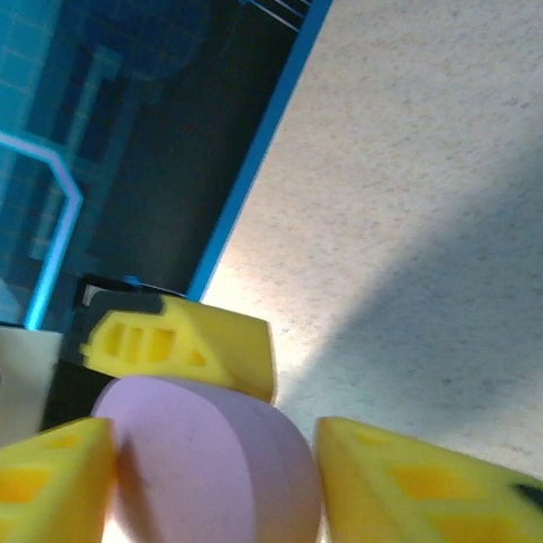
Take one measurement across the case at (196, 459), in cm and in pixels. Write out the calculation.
Real size ≈ 4.0 cm
Opposite edges: (120, 459), (312, 459)
Apparent size = 312 - 120 = 192 px
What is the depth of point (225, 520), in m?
0.074
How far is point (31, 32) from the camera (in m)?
0.532
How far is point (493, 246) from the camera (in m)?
0.293
